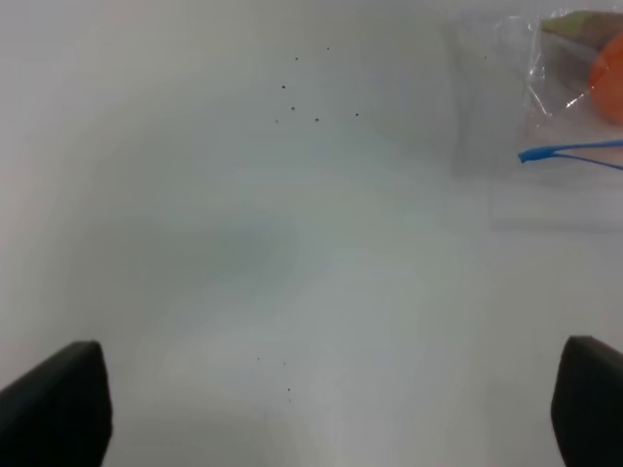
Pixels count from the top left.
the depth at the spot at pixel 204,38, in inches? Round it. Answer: About 20 in.
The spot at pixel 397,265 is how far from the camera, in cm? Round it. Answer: About 42 cm.
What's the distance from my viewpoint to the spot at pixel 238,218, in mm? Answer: About 434 mm.
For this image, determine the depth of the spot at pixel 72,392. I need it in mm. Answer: About 107 mm.
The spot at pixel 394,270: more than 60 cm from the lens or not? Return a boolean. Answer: False
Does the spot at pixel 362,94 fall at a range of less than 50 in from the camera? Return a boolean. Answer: True
